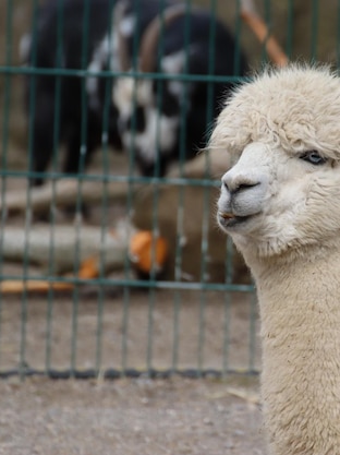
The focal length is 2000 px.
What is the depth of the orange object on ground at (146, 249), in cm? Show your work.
Edge pixels: (147, 230), (147, 273)
Real size ≈ 32.4 cm
Apparent size = 273 − 230 = 43 px
Depth = focal length × real size / apparent size = 2000 × 32.4 / 43 = 1507.0 cm
